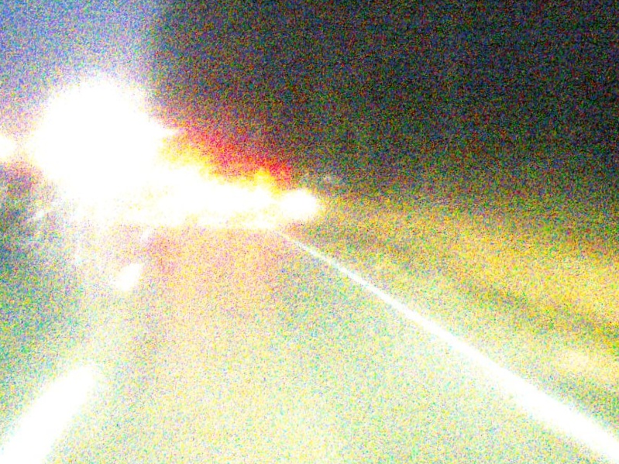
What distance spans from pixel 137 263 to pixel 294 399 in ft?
42.0

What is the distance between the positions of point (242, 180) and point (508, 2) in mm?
7665

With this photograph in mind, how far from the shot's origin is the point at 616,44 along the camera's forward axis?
2244cm

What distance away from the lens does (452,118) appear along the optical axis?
1620 inches

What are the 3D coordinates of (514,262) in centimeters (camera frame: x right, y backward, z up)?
(296, -1836, -41)

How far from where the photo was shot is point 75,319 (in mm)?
13451

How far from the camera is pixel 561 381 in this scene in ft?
31.0

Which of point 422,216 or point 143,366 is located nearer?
point 143,366

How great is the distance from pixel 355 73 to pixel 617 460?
1709 inches

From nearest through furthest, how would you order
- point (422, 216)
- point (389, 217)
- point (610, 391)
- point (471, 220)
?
point (610, 391), point (471, 220), point (422, 216), point (389, 217)

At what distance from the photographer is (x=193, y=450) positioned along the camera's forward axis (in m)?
7.24

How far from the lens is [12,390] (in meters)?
8.96

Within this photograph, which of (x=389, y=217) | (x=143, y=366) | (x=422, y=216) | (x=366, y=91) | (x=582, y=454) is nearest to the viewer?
(x=582, y=454)

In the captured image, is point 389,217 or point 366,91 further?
point 366,91

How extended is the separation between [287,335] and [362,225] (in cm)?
1927

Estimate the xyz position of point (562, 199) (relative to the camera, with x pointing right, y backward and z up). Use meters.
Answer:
(4.95, -24.90, 0.62)

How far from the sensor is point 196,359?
10.5 meters

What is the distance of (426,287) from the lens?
652 inches

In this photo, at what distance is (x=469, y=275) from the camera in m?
18.7

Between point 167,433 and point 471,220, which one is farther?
point 471,220

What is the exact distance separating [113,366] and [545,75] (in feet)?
55.0

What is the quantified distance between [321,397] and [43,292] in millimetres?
7956

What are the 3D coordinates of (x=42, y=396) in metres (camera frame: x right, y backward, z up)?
(-1.84, -8.58, -1.09)
